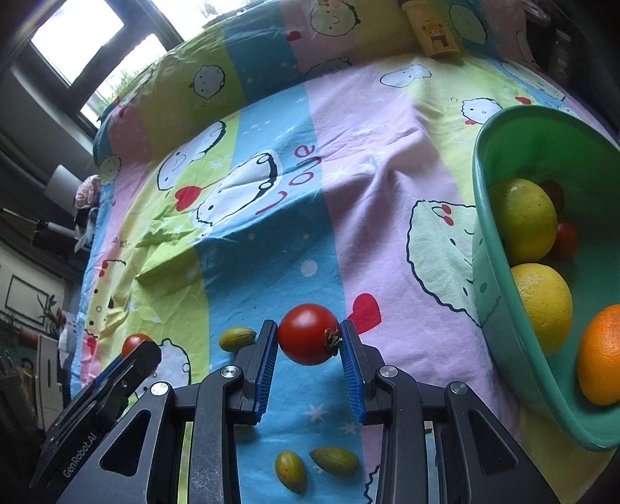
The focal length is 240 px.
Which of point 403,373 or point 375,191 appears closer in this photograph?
point 403,373

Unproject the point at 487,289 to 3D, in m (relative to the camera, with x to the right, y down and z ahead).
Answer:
(0.083, 0.011, 0.088)

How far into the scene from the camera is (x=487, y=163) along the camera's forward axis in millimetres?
93

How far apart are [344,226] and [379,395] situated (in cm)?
11.6

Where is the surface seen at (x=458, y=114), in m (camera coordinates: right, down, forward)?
(0.162, -0.162, 0.181)

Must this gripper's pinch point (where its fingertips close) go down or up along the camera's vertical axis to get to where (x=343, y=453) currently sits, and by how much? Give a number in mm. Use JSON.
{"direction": "down", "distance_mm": 69}

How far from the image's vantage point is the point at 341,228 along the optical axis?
165 mm

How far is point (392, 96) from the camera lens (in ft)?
0.73

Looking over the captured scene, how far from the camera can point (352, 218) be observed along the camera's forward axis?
159 mm

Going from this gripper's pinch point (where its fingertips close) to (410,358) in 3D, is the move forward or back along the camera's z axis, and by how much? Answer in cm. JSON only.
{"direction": "back", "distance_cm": 2.1}

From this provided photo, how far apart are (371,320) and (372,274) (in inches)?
1.14

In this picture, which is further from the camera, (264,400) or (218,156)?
(218,156)

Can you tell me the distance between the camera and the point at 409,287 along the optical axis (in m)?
0.12

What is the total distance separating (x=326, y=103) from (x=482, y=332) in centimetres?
28.8

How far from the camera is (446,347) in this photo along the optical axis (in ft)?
0.32

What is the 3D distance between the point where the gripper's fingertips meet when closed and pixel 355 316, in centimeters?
3.2

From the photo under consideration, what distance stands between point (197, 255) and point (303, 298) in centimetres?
10.2

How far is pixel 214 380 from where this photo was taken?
0.235 ft

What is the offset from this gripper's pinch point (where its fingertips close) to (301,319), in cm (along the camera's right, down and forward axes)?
(-0.4, -1.2, -2.0)

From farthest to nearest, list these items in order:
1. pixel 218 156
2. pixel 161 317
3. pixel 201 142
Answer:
pixel 201 142 → pixel 218 156 → pixel 161 317

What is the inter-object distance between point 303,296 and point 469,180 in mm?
160

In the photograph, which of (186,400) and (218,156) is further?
(218,156)

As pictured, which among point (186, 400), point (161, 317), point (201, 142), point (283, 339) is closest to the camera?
point (186, 400)

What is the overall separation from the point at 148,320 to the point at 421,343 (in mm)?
241

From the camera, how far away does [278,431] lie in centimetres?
13.2

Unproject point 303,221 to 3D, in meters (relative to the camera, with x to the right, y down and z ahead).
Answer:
(-0.003, -0.032, 0.172)

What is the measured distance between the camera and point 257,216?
179 mm
